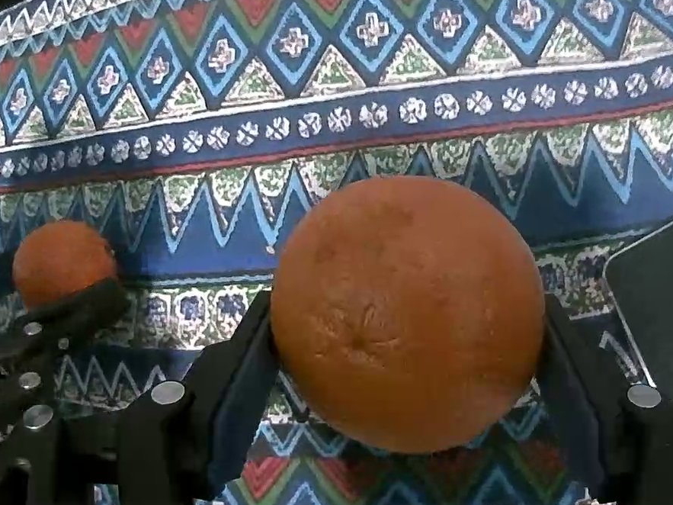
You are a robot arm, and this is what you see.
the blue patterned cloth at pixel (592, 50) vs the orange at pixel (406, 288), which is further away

The blue patterned cloth

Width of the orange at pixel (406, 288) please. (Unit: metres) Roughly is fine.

0.06 metres

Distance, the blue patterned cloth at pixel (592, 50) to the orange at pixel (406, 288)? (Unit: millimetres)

161 millimetres

